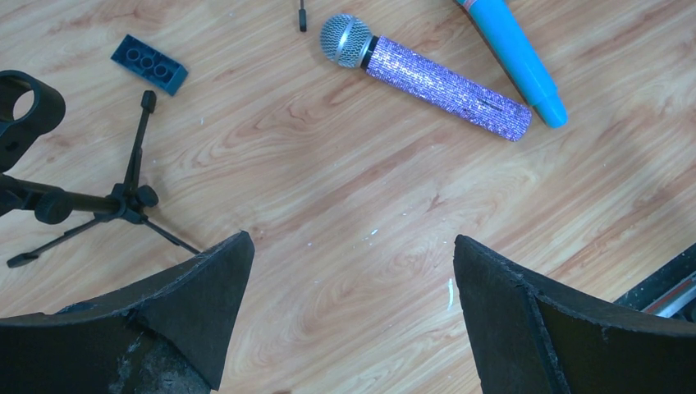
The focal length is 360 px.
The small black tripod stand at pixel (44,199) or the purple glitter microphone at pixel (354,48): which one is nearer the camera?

the small black tripod stand

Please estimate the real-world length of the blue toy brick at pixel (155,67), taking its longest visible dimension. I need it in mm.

~70 millimeters

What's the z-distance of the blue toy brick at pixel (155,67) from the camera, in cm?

~35.7 centimeters

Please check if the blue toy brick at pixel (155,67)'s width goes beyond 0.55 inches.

yes

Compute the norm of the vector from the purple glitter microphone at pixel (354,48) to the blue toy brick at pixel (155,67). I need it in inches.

~8.0 inches

